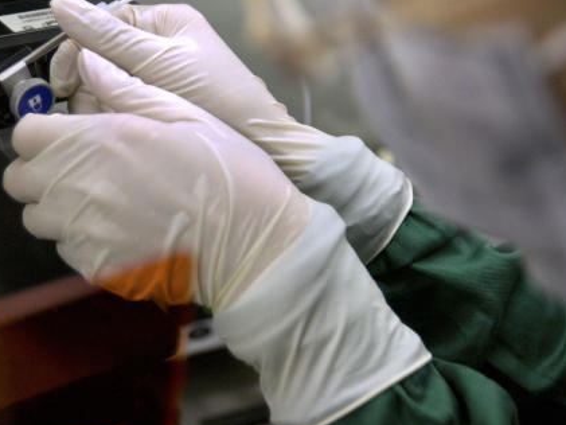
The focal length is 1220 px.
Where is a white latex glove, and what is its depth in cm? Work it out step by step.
Location: (214, 241)
Opposite edges: (32, 116), (395, 382)
Apparent span = √((395 − 32)² + (382 − 116)²) = 450 px
Actual span ≈ 18.1 cm
Distance = focal length × actual span ÷ apparent span = 1220 × 18.1 ÷ 450 = 49.1 cm
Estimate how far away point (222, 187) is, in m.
0.495
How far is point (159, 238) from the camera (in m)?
0.491
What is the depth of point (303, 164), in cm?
57.3
